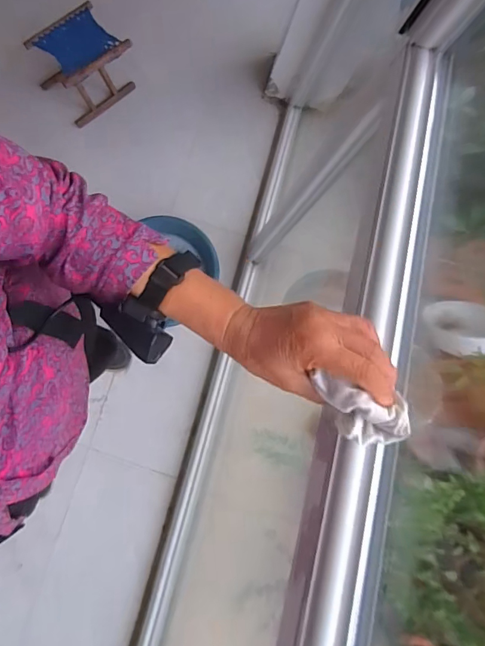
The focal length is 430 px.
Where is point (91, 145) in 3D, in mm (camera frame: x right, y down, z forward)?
(-606, -715, 1534)

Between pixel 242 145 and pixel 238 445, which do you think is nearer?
pixel 238 445

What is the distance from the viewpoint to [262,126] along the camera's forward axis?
1644 millimetres

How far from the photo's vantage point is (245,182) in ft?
5.364

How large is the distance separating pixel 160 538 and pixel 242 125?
4.879ft

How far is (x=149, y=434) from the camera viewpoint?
1.462 meters

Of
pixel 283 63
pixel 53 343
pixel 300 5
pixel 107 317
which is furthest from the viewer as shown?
pixel 283 63

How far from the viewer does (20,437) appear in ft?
1.386

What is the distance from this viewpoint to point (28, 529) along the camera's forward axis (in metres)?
1.321

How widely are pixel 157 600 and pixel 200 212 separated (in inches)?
49.35

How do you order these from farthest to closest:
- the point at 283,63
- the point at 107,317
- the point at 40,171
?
the point at 283,63
the point at 107,317
the point at 40,171

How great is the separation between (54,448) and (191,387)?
3.338 ft

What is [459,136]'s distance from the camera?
1199 millimetres

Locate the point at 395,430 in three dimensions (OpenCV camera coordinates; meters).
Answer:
(0.110, 0.073, 0.382)

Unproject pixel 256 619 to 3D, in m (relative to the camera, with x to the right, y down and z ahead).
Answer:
(0.008, 0.789, 1.440)

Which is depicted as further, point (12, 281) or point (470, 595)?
point (470, 595)

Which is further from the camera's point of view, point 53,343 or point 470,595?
point 470,595

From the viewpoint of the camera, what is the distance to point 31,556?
131.6cm

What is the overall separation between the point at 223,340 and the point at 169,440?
1140 mm

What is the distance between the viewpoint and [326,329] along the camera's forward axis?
37.1 centimetres

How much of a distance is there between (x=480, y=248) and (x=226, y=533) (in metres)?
1.566

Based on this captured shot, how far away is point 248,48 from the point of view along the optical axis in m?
1.689

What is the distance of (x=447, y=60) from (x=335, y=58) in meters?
1.162
